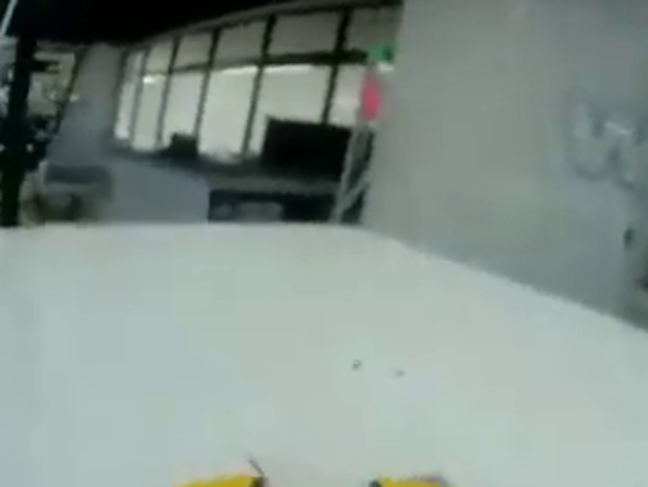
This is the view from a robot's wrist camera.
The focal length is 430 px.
Taking depth into account, the spot at pixel 502,91 and the spot at pixel 340,77 are 1.59 m apart.
Taking depth into account, the spot at pixel 558,60 and the spot at pixel 457,48 are 0.67 m apart.
Taking depth into account, the spot at pixel 453,237 and the spot at pixel 428,475 are 2.50 m apart.
